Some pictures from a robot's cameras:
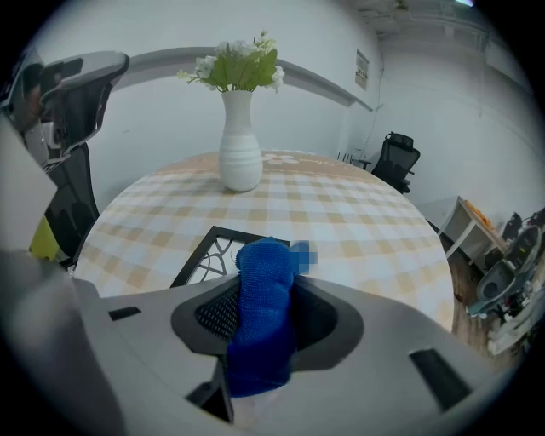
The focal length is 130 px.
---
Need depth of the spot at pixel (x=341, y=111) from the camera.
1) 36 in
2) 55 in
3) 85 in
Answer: 2
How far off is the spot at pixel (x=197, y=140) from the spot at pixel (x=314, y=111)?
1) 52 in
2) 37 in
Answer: 1
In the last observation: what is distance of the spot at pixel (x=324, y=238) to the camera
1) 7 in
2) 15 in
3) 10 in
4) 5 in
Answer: 1
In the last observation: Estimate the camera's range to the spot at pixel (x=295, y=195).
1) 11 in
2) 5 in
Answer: 1
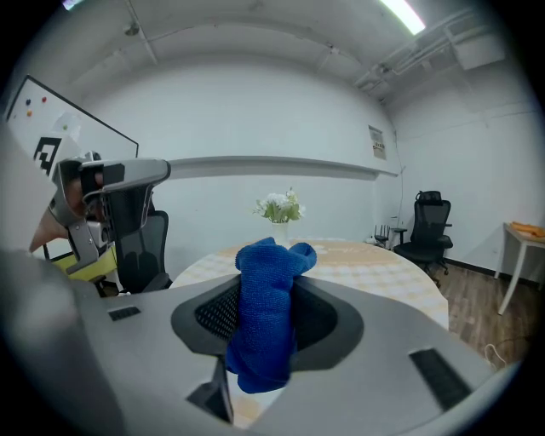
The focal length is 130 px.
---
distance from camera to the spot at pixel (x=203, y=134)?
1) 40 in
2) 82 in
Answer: 1
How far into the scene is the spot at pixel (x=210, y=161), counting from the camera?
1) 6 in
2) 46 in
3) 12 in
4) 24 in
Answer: 2
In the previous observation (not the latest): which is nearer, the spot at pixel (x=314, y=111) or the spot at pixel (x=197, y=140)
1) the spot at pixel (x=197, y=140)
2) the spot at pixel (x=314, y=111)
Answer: 1
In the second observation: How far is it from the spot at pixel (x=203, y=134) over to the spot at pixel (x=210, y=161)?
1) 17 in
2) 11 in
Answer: 2
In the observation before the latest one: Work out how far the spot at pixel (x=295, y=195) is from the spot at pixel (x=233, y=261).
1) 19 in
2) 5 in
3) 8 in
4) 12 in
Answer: 3
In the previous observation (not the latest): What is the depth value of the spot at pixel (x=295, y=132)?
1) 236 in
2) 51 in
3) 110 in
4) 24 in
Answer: 2
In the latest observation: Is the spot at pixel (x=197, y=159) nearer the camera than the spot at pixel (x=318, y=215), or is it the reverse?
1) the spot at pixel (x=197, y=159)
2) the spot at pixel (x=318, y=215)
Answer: 1
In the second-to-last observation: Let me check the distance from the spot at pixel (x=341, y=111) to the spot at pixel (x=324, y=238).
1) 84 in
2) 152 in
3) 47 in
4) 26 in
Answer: 1
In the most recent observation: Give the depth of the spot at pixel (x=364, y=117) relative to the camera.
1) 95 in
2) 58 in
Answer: 2
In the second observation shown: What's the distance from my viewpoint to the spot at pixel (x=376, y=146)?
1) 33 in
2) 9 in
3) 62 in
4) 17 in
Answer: 3
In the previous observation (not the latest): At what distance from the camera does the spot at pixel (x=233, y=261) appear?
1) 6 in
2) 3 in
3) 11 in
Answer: 1
